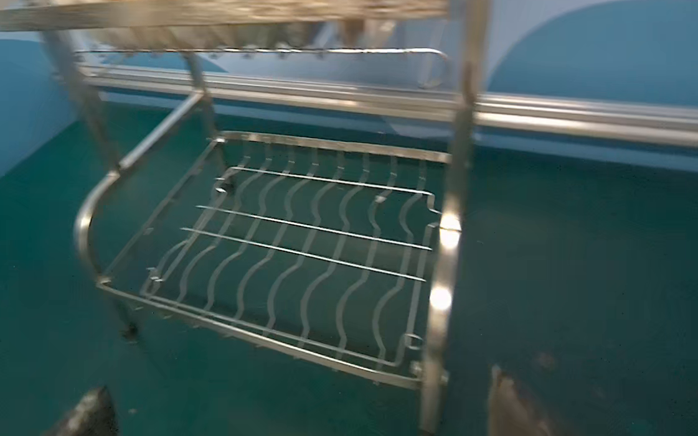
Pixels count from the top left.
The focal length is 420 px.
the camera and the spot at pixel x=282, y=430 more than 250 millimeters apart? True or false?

true

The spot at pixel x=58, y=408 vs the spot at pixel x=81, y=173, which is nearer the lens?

the spot at pixel x=58, y=408

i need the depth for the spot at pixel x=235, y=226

545 millimeters

